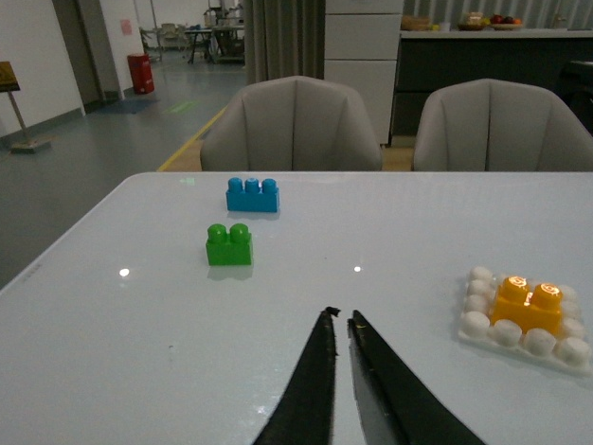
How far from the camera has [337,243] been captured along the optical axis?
24.42 inches

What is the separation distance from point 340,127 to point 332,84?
12.2 cm

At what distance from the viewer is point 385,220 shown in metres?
0.69

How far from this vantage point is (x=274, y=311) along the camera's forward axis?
474 millimetres

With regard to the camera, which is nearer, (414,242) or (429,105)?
(414,242)

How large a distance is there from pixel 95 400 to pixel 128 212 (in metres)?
0.43

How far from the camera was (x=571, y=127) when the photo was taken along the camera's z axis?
96.9 cm

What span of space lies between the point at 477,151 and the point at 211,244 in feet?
2.69

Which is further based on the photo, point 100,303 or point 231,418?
point 100,303

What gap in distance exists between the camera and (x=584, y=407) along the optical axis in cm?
34.8

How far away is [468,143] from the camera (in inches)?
40.39

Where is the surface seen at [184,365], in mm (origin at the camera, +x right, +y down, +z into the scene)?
(-120, 154, 400)

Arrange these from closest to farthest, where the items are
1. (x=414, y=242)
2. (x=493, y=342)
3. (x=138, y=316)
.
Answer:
(x=493, y=342) < (x=138, y=316) < (x=414, y=242)

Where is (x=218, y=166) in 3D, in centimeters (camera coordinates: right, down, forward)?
(-20.5, -14.8, 99.7)

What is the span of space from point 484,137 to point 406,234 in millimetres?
563

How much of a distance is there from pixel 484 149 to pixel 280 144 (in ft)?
1.82

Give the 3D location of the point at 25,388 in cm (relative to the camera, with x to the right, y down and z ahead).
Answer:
(-28.0, 17.2, 38.3)

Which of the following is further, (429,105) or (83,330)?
(429,105)

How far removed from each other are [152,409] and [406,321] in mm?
294

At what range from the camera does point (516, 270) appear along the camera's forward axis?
543 millimetres

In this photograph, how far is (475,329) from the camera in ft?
1.37

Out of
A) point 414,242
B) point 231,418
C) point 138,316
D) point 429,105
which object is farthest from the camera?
point 429,105

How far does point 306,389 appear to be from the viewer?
0.229 ft
